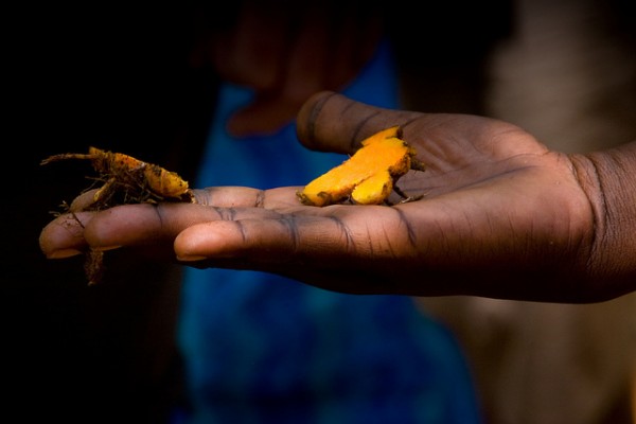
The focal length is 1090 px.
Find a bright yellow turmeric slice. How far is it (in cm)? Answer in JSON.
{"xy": [365, 172], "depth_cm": 36.1}
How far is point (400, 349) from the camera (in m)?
0.47
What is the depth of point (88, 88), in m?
0.44
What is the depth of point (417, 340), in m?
0.48
